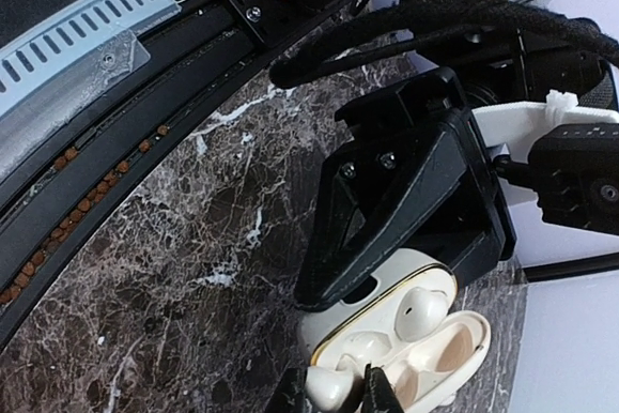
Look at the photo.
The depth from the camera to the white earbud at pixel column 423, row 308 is 9.9 cm.
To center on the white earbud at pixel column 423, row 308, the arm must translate right.
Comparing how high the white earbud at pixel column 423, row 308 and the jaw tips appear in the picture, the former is higher.
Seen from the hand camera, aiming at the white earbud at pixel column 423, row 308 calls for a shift up.
